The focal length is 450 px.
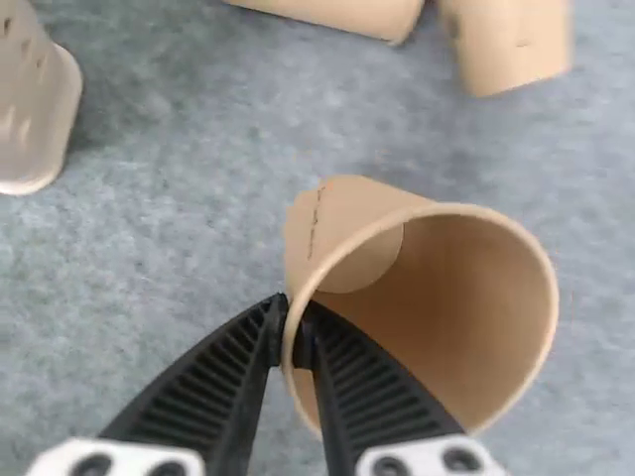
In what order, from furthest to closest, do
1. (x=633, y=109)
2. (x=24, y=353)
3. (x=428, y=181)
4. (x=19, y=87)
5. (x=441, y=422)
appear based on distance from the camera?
(x=633, y=109) → (x=428, y=181) → (x=24, y=353) → (x=19, y=87) → (x=441, y=422)

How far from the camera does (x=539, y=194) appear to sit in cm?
29.2

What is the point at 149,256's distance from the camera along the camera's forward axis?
0.226m

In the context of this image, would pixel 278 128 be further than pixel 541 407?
No

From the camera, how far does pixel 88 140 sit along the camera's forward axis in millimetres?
217

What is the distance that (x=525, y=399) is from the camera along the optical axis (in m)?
0.288

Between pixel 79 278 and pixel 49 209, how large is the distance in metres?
0.035

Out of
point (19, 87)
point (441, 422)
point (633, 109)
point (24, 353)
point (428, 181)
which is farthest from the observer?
point (633, 109)

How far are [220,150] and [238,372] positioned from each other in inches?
6.17

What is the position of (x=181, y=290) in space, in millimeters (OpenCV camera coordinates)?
(-67, 29, 229)

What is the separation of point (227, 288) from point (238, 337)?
0.411 feet

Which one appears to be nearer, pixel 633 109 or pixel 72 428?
pixel 72 428

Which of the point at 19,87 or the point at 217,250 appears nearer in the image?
the point at 19,87

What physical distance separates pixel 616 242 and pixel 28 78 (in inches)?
13.69

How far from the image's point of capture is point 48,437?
213 millimetres

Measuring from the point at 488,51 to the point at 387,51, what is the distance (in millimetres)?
57

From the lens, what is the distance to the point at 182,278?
22.9 centimetres

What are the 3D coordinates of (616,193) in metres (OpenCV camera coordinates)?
(0.207, -0.026, 0.308)

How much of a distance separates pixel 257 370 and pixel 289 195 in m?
0.147

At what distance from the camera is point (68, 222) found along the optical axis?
0.707 ft

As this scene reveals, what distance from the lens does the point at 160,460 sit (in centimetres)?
7.3

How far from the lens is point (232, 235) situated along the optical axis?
237 mm

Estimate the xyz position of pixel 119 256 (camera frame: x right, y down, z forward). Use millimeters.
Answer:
(-95, 12, 222)
